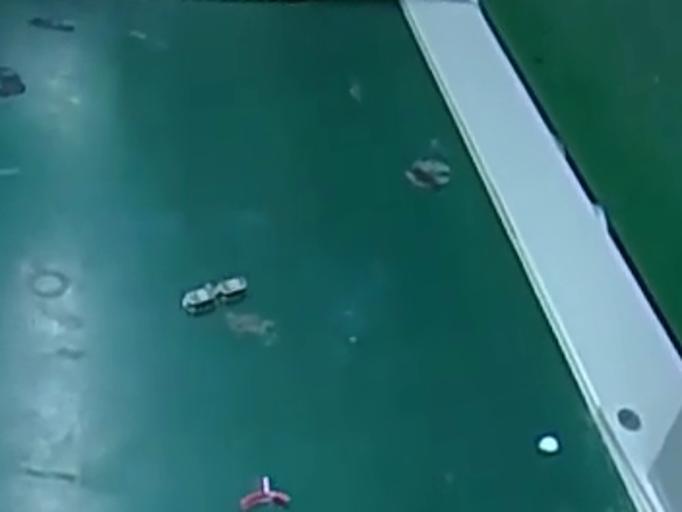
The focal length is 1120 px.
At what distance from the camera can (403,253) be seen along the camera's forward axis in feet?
1.478

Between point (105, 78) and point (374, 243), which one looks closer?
point (374, 243)

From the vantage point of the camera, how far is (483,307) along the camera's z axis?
16.89 inches

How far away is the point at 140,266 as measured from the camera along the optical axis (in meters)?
0.416

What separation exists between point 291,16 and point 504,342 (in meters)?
0.250

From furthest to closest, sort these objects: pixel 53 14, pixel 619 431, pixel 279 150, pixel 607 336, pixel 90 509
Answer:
pixel 607 336
pixel 53 14
pixel 279 150
pixel 619 431
pixel 90 509

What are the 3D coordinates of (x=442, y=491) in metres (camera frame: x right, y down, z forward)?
(0.030, 0.072, 0.364)

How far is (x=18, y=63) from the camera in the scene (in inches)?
20.04

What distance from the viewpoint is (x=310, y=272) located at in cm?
43.0

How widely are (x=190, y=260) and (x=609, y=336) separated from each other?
11.02 inches

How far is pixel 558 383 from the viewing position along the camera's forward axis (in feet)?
1.329

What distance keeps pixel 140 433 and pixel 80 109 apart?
194 millimetres

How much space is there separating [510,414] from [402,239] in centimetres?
9.4

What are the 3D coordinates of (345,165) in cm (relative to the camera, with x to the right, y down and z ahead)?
(0.1, -3.9, 49.0)

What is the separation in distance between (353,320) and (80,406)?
104 millimetres

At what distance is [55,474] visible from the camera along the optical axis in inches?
13.42

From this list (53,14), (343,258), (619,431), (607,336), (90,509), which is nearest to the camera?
(90,509)

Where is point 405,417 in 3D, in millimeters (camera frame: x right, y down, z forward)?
(20, 53, 387)

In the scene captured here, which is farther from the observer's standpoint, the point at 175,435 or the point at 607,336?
the point at 607,336

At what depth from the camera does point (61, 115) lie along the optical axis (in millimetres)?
491

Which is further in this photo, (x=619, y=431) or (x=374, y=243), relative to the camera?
(x=374, y=243)

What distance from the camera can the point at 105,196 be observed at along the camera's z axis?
1.451ft

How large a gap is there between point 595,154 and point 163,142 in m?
1.132
